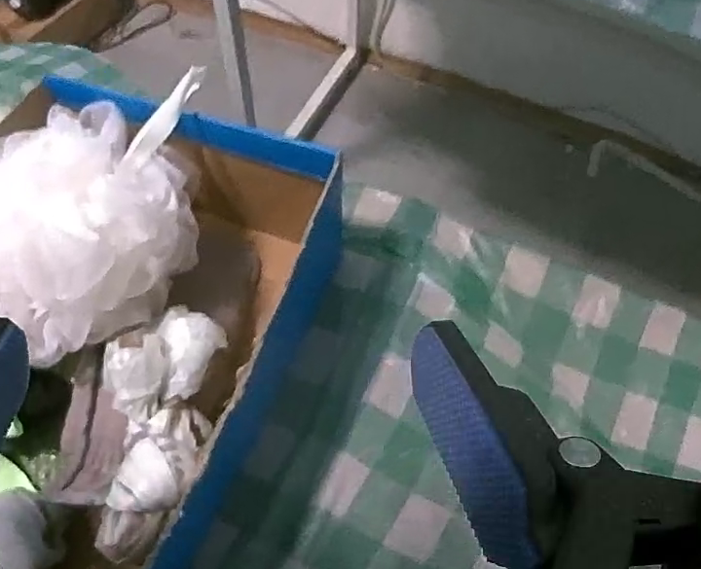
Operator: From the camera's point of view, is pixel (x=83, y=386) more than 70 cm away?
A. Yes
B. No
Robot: B.
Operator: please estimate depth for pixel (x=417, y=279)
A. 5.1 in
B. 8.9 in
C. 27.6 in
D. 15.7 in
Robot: D.
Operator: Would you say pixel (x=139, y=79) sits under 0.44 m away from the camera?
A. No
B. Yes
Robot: A.
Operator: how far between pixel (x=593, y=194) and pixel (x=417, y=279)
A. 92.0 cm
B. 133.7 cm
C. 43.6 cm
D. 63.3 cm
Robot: D.
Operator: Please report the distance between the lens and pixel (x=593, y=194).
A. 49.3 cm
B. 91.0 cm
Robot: B.
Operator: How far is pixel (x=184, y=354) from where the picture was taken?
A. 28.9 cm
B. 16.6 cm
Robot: A.
